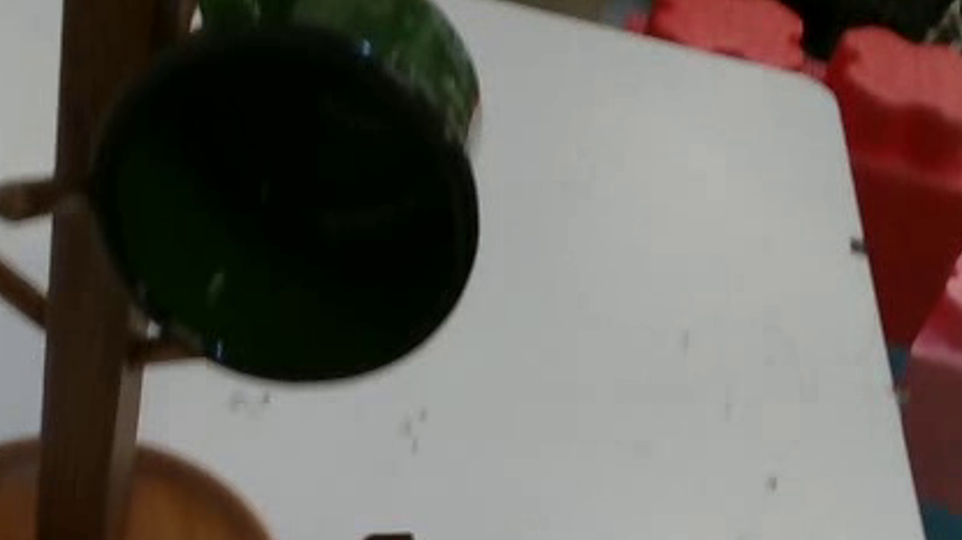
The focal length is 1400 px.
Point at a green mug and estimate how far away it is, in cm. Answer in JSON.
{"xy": [283, 191], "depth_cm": 38.7}
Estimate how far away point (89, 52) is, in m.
0.331
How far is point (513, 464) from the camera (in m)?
0.602
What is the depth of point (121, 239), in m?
0.328
